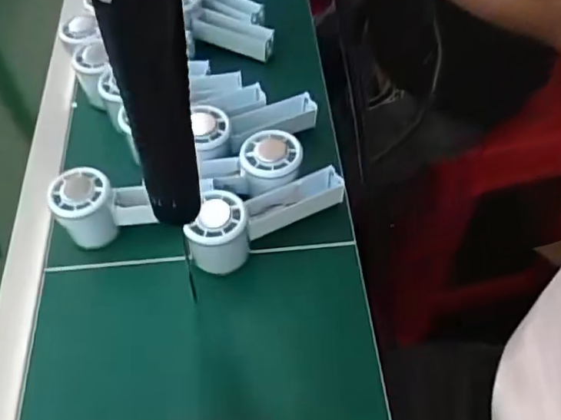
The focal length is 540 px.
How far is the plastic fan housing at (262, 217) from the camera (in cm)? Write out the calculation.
Edges: (190, 256), (331, 165)
Physical size ≈ 15.1 cm
Size in pixels = √((331 − 190)² + (256 − 165)²) = 168 px
Distance = focal length × physical size ÷ size in pixels = 540 × 15.1 ÷ 168 = 48.5 cm
